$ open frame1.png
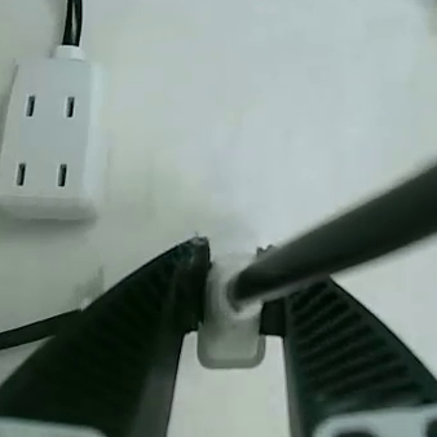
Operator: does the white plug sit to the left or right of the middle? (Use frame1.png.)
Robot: left
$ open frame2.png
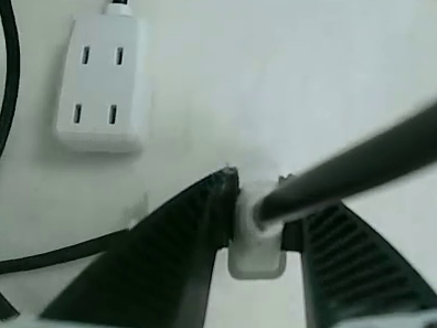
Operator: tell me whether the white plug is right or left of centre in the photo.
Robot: left
